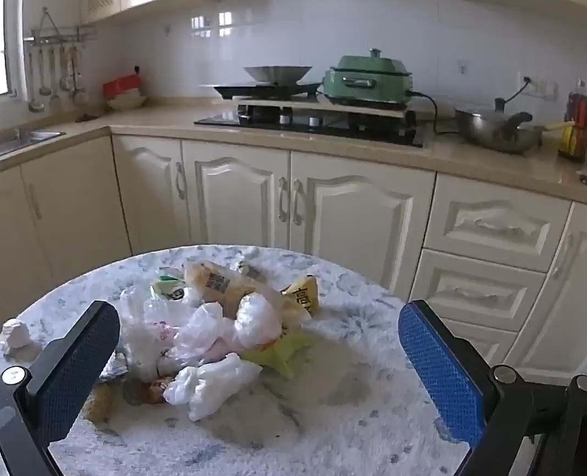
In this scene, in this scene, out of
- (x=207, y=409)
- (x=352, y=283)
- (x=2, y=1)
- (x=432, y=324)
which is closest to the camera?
(x=432, y=324)

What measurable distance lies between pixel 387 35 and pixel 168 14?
3.810 ft

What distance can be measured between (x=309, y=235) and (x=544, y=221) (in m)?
0.692

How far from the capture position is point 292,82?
3.423 ft

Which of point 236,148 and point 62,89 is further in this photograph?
point 62,89

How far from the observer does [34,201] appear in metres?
0.935

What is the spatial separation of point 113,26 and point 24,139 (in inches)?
36.08

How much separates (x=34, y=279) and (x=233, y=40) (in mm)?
1372

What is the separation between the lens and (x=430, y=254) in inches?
34.93

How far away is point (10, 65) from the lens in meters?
1.068

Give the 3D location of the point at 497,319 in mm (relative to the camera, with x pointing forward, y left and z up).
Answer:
(883, -634, -264)

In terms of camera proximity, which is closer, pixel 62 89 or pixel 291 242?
pixel 291 242

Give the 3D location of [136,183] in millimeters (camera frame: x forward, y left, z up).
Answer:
(1237, 627, 214)

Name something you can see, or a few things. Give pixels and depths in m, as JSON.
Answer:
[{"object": "table", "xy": [264, 475], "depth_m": 0.231}]

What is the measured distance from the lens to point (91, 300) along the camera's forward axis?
0.403m

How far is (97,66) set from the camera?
58.38 inches

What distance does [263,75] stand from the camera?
1.020 m

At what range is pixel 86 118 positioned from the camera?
4.560 ft
